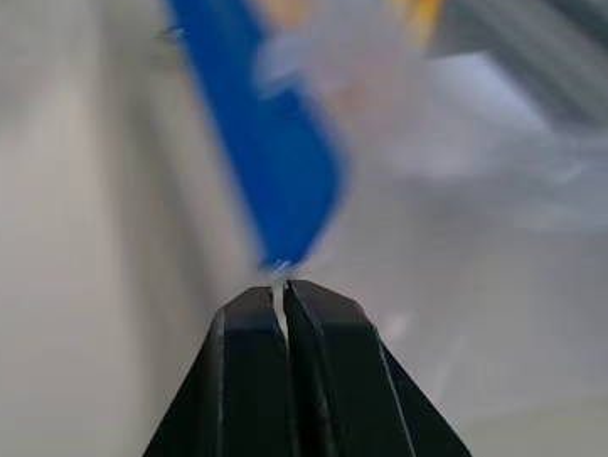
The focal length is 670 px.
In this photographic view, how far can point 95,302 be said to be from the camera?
0.557 ft

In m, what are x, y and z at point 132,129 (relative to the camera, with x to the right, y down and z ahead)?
(-0.058, -0.034, 0.223)

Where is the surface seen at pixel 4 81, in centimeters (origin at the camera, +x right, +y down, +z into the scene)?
(-11.0, -5.4, 23.7)

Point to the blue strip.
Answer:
[233, 137]

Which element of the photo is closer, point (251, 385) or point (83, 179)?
point (251, 385)

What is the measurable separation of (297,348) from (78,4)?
25.6 cm

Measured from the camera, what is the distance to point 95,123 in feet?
0.732

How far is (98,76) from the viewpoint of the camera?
9.60 inches

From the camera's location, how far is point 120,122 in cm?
22.5

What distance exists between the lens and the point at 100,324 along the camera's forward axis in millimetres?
165

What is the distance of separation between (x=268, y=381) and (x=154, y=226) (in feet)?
0.429

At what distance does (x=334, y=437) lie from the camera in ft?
0.202

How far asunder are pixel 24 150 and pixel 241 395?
6.80 inches

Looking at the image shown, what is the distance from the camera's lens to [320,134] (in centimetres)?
11.4

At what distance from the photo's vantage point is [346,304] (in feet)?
0.267

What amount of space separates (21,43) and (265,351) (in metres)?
0.232
